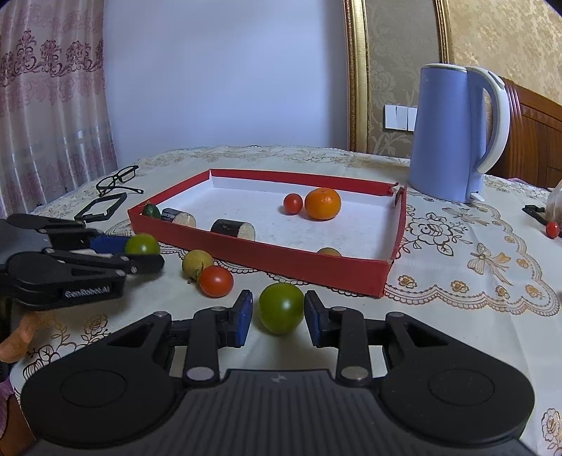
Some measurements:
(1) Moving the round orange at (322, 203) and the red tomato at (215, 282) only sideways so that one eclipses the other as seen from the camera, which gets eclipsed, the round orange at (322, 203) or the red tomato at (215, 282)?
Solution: The round orange
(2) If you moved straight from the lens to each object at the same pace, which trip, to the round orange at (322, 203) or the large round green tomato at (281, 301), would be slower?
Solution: The round orange
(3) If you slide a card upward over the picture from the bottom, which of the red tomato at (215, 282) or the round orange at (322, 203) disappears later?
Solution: The round orange
